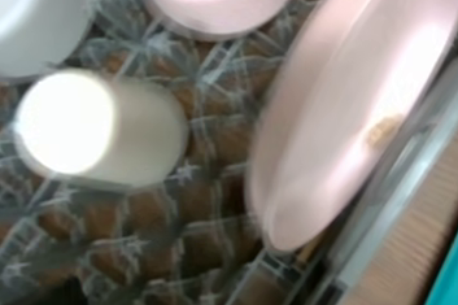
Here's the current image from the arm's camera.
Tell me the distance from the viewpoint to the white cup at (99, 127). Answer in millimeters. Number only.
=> 220
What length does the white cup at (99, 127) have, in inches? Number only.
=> 4.0
